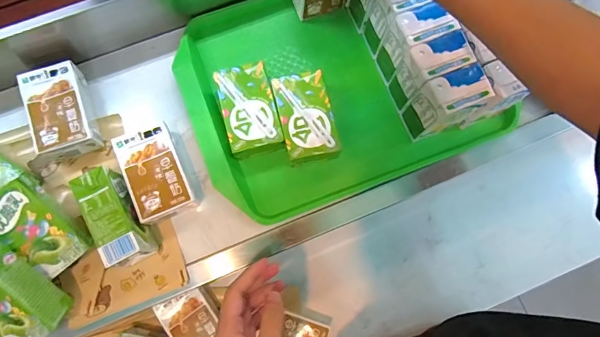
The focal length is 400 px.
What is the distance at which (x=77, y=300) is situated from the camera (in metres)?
0.47

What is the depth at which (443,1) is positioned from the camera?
1.208 ft

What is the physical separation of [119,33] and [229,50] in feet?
0.53

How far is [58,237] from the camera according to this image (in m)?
0.45

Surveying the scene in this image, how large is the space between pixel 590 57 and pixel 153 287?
489mm

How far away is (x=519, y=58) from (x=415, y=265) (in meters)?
0.36

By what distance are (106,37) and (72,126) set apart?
0.15 meters

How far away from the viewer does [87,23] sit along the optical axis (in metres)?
0.54

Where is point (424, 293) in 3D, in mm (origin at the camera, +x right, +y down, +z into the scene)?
(186, 187, 601)

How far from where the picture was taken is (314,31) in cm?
55.0

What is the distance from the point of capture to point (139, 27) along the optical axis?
573mm

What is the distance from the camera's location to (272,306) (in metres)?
0.37

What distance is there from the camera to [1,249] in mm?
421

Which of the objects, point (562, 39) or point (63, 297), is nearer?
point (562, 39)

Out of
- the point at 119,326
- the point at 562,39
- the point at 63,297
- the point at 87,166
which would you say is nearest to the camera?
the point at 562,39

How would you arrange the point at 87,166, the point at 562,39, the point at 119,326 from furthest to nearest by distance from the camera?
the point at 119,326, the point at 87,166, the point at 562,39

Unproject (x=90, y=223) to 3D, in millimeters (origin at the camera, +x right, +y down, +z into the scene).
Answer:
(-226, 59, 435)

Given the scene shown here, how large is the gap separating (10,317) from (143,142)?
226 millimetres

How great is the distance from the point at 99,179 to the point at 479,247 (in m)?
0.54

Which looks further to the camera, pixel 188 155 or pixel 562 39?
pixel 188 155

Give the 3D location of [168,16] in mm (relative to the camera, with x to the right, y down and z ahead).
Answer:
(-191, -221, 583)

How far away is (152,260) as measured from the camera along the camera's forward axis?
1.599 ft
